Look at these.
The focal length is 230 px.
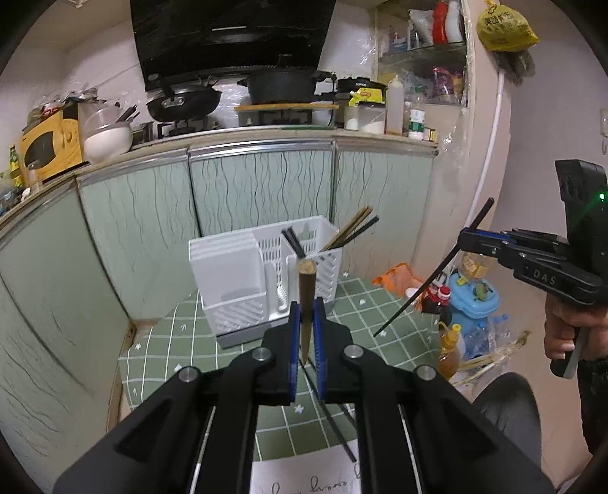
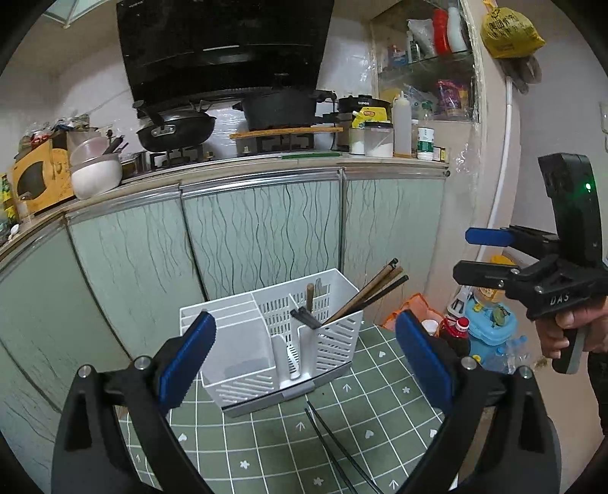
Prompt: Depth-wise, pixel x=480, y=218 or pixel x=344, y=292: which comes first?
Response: pixel x=344, y=292

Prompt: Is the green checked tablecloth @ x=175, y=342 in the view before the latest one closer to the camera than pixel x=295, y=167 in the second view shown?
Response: yes

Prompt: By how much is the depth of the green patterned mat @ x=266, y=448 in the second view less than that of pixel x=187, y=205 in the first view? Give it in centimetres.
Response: 40.4 centimeters

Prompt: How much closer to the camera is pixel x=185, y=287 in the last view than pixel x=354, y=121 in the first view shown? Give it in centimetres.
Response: 10.1 centimeters

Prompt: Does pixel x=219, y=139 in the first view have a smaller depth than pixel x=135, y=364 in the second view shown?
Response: no

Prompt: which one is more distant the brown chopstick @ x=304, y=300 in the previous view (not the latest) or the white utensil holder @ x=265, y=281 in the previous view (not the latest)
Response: the white utensil holder

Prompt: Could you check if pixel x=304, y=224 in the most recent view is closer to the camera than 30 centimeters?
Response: no

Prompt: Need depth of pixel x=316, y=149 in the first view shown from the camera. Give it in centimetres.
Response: ~66.9 centimeters

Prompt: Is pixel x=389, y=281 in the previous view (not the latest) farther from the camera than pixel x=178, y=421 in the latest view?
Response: yes

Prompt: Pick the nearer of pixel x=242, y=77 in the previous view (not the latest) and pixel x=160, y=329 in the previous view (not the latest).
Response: pixel x=160, y=329 in the previous view (not the latest)

